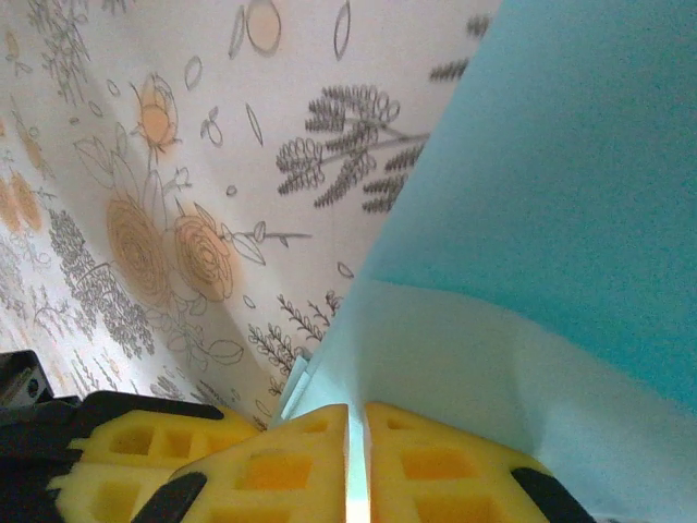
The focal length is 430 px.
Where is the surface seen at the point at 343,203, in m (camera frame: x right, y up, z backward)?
(-0.002, 0.011, -0.082)

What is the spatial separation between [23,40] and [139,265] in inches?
3.39

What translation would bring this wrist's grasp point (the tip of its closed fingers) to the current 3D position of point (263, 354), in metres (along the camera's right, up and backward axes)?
(-0.026, 0.010, -0.025)

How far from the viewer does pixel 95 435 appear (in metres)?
0.11

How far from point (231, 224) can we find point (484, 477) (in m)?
0.08

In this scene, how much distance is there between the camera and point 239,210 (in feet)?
0.34

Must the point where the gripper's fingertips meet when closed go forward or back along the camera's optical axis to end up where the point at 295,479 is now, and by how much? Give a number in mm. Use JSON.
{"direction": "back", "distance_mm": 21}

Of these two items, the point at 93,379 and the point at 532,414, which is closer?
the point at 532,414

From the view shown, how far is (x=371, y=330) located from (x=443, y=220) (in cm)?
2.8

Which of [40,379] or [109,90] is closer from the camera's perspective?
[109,90]

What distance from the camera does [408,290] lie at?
2.96 inches

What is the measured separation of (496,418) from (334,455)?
27 millimetres

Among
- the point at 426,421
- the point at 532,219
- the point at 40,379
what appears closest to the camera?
the point at 532,219

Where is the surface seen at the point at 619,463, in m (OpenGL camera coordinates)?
(0.038, -0.029, -0.060)

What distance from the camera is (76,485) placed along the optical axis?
9.7cm

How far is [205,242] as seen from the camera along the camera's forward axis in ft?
0.38

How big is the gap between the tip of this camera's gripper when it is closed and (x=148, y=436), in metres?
0.07

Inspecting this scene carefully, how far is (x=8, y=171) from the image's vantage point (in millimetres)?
206

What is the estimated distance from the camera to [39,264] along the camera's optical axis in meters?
0.23

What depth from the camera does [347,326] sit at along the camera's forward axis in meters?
0.09

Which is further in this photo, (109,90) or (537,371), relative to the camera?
(109,90)

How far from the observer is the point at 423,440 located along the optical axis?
0.237 ft

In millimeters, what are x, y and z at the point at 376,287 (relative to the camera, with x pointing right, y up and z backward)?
(5, -5, -80)

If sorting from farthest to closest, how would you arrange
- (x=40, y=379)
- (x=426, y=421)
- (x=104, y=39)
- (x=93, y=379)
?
(x=93, y=379) > (x=40, y=379) > (x=104, y=39) > (x=426, y=421)

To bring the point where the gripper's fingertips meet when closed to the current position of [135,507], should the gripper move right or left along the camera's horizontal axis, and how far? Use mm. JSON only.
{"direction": "left", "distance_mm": 52}

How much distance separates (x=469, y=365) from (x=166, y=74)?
0.10 meters

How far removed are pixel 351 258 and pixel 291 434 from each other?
0.113 ft
